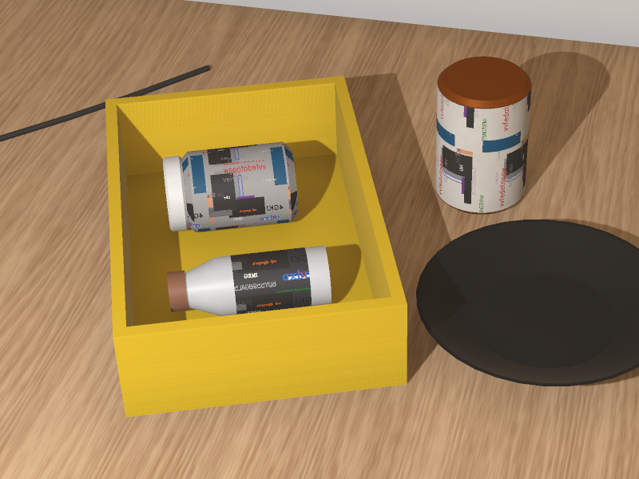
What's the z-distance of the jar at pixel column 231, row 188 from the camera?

Around 1158 millimeters.

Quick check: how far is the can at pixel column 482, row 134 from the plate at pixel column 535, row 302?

Best guess: 140 millimeters.

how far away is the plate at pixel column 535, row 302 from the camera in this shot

About 1115 millimeters from the camera.

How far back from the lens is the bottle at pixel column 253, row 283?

It's roughly 1089 millimeters from the lens.

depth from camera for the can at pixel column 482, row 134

Close to 1157 millimeters.

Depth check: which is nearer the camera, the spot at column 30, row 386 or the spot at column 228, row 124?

The spot at column 30, row 386 is in front.

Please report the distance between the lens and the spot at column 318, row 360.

Roughly 1030 millimeters.

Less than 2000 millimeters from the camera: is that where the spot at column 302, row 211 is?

yep

